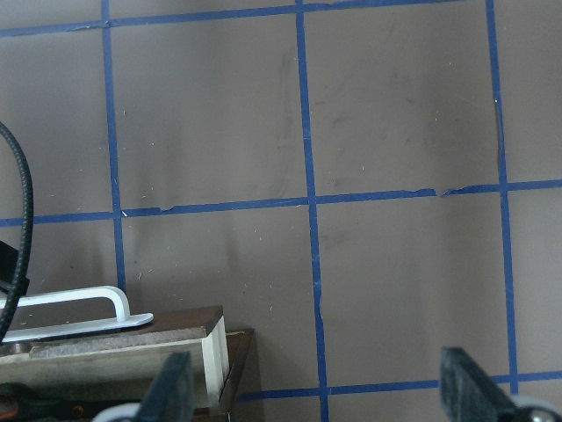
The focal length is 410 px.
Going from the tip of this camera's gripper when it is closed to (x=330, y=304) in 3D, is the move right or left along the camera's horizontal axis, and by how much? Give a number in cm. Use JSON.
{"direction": "right", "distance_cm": 4.8}

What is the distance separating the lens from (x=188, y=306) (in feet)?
1.669

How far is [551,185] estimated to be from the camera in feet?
1.654

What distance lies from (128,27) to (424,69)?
0.371 metres

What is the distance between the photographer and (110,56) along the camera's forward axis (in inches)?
19.98

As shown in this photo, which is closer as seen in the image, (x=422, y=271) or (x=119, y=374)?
(x=119, y=374)

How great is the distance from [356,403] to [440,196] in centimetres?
27.8

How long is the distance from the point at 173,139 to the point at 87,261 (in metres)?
0.186

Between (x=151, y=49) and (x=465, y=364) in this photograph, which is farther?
(x=151, y=49)

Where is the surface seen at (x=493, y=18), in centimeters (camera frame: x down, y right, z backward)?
(-24.0, 26.1, -50.3)

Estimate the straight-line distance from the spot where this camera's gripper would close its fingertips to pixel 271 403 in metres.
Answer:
0.391

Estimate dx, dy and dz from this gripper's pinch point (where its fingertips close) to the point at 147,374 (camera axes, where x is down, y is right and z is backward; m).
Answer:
(0.086, -0.131, -0.199)

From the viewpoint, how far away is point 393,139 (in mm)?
505

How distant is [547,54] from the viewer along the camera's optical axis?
50.3cm

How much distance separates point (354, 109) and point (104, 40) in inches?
12.72

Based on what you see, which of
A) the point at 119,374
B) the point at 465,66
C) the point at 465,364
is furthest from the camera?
the point at 465,66

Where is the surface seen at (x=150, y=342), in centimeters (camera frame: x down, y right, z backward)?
(11.2, -11.3, -35.1)

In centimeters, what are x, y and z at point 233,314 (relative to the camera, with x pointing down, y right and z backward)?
(12.7, -6.1, -50.7)

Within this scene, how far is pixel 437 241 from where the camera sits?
0.505 m

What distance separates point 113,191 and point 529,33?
55.2 centimetres

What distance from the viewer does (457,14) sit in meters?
0.503

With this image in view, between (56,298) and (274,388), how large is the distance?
272 millimetres

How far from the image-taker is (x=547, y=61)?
503 mm

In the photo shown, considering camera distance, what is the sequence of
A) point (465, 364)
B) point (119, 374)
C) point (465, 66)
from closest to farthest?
point (465, 364)
point (119, 374)
point (465, 66)

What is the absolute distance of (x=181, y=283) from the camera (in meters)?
0.508

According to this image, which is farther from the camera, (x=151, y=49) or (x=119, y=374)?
(x=151, y=49)

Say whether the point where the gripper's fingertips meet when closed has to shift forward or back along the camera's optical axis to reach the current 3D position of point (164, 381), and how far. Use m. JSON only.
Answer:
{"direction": "back", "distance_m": 0.037}
